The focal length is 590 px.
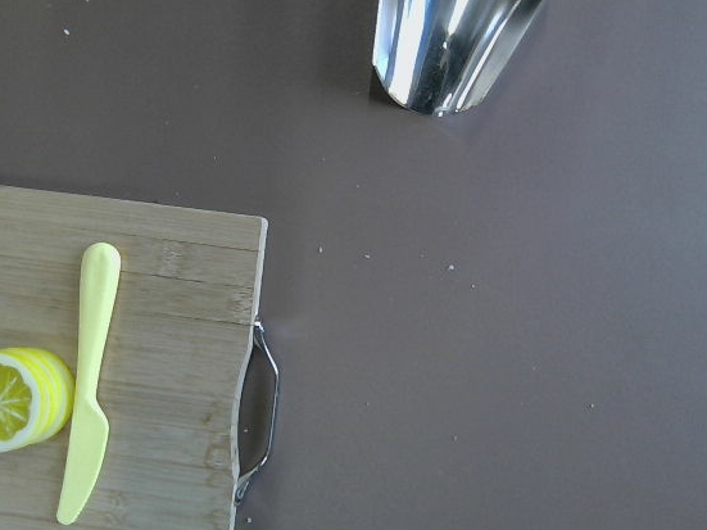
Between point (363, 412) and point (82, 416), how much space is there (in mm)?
169

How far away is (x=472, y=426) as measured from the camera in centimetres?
37.2

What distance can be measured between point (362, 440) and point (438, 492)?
0.06 m

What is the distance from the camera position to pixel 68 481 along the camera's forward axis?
13.87 inches

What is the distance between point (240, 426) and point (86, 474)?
95 millimetres

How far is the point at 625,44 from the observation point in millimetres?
361

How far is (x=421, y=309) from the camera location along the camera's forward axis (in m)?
0.37

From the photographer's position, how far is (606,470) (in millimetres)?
373

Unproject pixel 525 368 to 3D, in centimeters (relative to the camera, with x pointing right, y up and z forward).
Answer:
(10.6, -6.5, 37.1)

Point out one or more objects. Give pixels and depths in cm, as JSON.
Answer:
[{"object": "scoop", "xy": [465, 27], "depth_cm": 34.3}]

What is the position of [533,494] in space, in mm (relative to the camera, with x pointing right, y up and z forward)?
(112, -144, 374)

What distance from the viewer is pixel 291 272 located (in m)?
0.37

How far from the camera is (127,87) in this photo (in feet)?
1.20

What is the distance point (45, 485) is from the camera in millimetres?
357

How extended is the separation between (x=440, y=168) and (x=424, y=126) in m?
0.03
